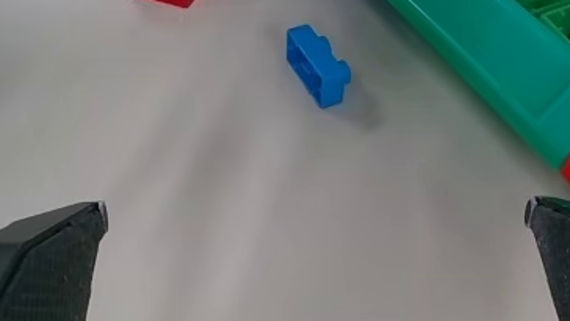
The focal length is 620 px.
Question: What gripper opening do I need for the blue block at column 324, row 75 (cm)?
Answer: Roughly 1.5 centimeters.

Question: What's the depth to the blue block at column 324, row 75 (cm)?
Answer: Roughly 21.7 centimeters.

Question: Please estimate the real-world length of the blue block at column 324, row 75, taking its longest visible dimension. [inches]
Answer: Roughly 1.3 inches.

